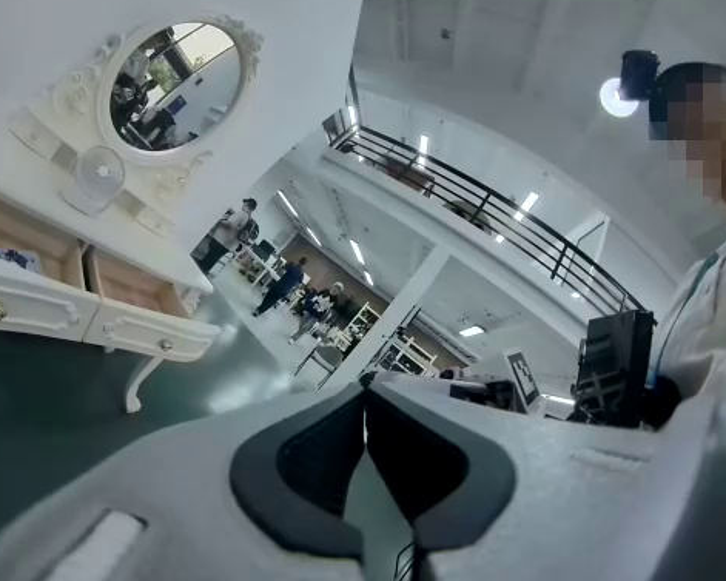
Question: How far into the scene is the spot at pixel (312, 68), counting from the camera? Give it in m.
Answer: 0.889 metres

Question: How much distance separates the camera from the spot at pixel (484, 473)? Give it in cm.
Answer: 4.7 centimetres

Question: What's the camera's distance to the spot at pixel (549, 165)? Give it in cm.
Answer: 312.7 centimetres

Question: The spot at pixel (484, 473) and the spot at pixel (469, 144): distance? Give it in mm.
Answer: 5383 millimetres

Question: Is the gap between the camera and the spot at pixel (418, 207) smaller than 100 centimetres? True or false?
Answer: False

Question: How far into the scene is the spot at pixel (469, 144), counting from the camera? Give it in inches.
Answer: 155.7 inches

